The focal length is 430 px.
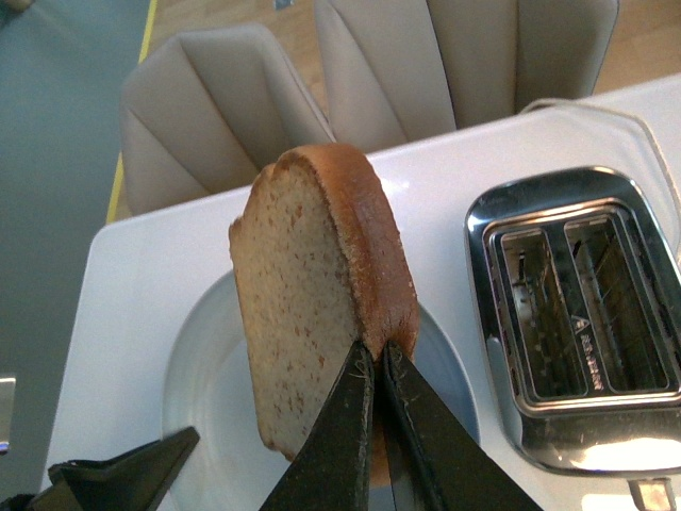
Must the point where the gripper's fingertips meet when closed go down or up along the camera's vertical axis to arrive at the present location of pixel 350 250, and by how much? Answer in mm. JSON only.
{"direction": "up", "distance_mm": 25}

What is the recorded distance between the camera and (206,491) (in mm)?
271

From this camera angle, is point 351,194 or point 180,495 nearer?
point 351,194

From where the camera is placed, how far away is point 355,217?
106 millimetres

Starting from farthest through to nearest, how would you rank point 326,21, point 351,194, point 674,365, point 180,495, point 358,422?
point 326,21, point 674,365, point 180,495, point 351,194, point 358,422

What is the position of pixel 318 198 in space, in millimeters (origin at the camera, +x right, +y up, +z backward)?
(-6, 16, -113)

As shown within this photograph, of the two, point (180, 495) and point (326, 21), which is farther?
point (326, 21)

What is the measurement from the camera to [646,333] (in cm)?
32.7

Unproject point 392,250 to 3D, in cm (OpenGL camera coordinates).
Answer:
(1.4, 0.2, -11.1)

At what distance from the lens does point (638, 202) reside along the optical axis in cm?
35.6

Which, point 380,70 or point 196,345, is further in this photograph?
point 380,70

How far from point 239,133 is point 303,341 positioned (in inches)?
31.44

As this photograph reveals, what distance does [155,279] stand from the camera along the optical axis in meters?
0.79

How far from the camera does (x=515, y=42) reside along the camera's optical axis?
29.87 inches

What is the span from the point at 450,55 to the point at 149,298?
721mm

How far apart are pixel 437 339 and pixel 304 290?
0.362 ft

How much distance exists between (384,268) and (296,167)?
0.04 meters

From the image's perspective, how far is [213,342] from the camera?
0.931ft

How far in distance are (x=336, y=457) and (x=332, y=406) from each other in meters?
0.01

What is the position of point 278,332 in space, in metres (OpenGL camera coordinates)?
(-0.021, -0.024, -0.142)

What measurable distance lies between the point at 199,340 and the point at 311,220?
196mm

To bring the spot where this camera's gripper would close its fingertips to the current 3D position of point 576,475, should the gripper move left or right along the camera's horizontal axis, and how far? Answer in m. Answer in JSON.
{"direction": "right", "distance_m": 0.165}

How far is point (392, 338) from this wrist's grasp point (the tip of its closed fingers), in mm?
6

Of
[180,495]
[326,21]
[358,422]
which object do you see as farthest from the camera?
[326,21]

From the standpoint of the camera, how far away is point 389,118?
81.5 cm

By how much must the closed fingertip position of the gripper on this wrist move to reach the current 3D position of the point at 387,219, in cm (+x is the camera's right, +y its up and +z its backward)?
(0.5, 3.3, -1.4)

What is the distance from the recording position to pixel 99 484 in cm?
23.0
